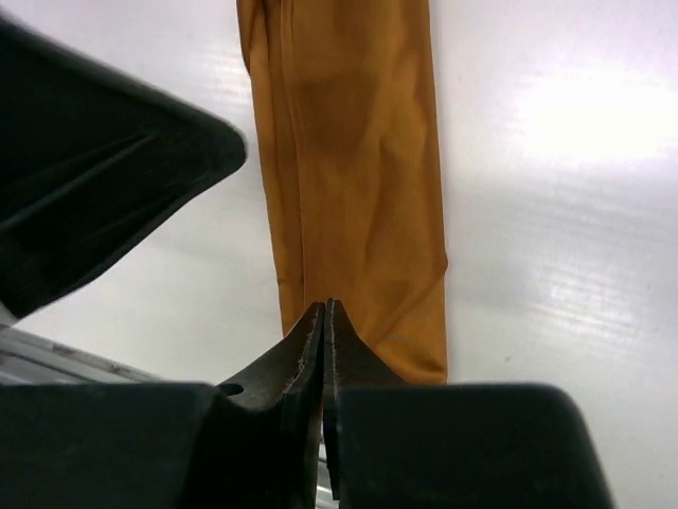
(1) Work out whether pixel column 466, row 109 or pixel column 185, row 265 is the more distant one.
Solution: pixel column 185, row 265
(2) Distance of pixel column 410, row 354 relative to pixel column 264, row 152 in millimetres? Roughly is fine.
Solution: 131 millimetres
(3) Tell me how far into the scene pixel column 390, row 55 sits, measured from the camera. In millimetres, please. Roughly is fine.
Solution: 186 millimetres
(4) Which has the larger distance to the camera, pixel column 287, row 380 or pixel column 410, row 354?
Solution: pixel column 410, row 354
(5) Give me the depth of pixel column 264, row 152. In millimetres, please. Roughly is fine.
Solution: 216 millimetres
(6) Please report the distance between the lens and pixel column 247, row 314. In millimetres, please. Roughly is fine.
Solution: 251 millimetres
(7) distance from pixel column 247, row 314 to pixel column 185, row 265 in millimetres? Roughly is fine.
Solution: 48 millimetres
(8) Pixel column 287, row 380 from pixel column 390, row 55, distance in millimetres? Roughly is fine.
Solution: 158 millimetres
